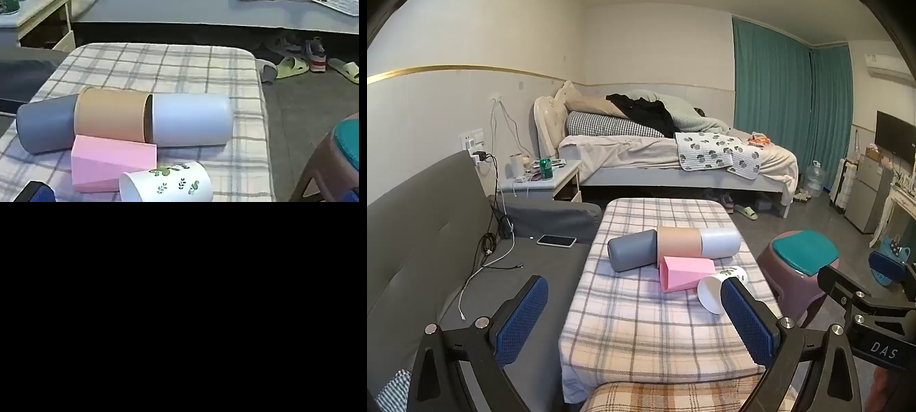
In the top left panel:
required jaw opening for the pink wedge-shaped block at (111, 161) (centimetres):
6
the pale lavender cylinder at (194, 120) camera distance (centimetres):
42
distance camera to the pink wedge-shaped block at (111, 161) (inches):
14
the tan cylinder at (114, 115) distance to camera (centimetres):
40
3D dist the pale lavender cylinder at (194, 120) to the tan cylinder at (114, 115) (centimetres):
10
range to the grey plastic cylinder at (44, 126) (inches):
16
